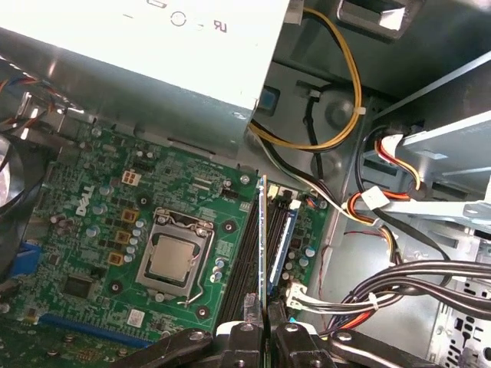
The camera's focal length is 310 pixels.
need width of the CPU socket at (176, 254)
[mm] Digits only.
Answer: 50
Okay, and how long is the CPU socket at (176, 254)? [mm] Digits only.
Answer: 70
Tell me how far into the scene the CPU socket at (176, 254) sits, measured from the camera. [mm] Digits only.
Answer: 252
